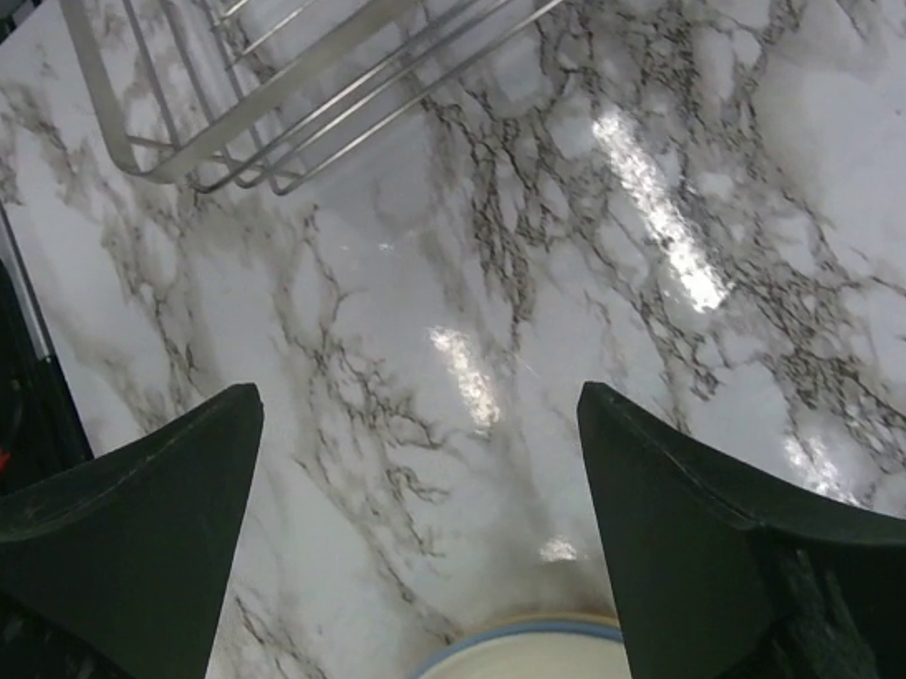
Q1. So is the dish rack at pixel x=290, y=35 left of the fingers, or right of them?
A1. left

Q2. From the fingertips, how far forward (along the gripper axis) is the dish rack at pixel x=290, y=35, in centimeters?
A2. 28.0 cm

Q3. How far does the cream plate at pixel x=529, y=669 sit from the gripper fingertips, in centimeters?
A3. 20.7 cm

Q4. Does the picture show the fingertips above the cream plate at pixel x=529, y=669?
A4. yes

